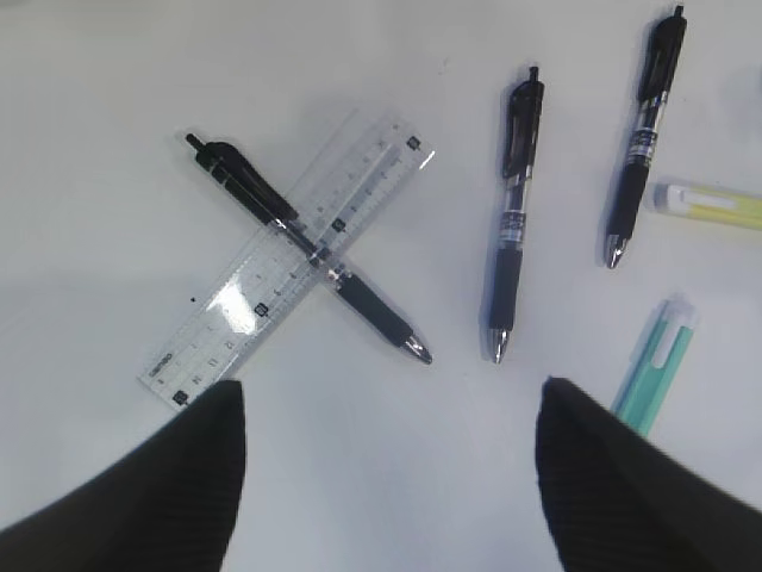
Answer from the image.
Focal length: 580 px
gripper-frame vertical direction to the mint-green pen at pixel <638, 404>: down
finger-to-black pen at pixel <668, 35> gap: 11.1 inches
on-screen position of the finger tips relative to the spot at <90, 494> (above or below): above
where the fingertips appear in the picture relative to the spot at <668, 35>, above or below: below
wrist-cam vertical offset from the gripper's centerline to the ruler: 1.0 inches up
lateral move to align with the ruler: 0.3 inches left
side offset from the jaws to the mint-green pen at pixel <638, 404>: 4.7 inches right
